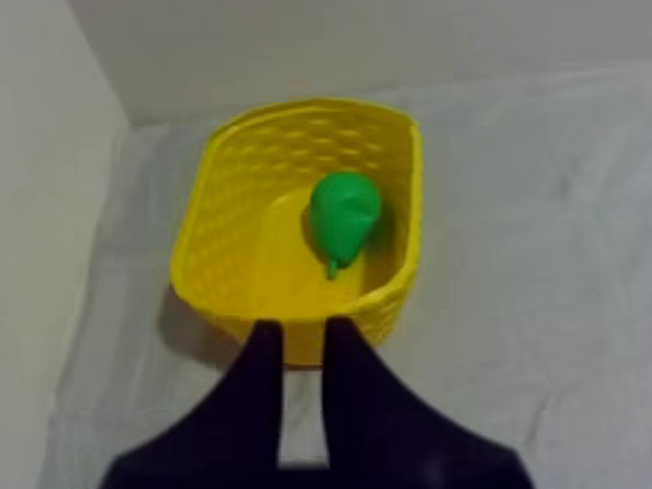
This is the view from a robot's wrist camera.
1. What does the green pear at 343,215 measure lengthwise (centimetres)? Roughly is fine. Use a full sentence.
The estimate for the length of the green pear at 343,215 is 9 cm.
2. distance camera the green pear at 343,215
Report lengths in centimetres. Roughly is fine. Use a full sentence.
Looking through the camera, the green pear at 343,215 is about 53 cm away.
3. Estimate the camera's range to the yellow basket at 233,233. Report lengths in centimetres. Roughly is fine. Use a full sentence.
From the viewpoint of this photo, the yellow basket at 233,233 is 55 cm away.
4. The green pear at 343,215: how wide (centimetres)? Roughly is fine. Use a full sentence.
Measured across, the green pear at 343,215 comes to 7 cm.
